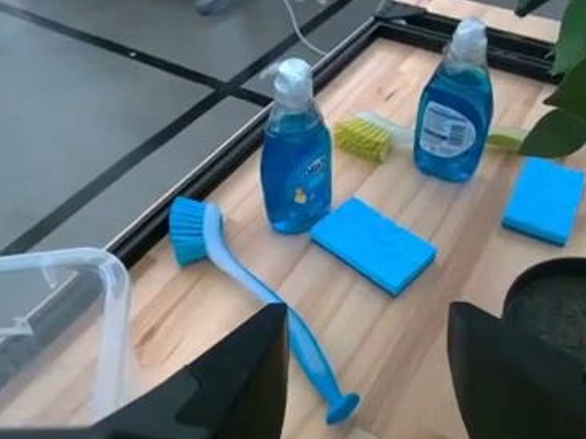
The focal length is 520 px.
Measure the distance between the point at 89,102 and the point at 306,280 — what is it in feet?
6.713

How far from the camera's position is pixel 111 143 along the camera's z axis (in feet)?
6.674

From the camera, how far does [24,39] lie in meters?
2.644

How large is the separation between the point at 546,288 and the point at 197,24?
8.706ft

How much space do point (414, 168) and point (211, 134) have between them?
1.569 m

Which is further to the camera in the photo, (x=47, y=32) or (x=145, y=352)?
(x=47, y=32)

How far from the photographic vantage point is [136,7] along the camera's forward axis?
286.2 cm

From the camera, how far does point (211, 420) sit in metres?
0.061

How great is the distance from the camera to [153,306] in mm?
461

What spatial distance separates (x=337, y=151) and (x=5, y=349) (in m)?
0.381

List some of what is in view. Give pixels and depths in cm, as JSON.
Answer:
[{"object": "blue brush", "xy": [258, 290], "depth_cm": 44.5}]

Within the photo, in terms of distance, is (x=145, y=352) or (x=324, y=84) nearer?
(x=145, y=352)

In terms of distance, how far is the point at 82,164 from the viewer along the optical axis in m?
1.953

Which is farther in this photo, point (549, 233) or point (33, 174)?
point (33, 174)

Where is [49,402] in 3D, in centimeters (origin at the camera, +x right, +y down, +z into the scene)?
(-18.2, 13.8, 39.5)

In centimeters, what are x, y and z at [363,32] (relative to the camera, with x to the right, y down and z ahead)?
(10.4, -27.4, 77.0)

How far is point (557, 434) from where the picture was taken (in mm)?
62

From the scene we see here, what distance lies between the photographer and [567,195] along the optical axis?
510 millimetres
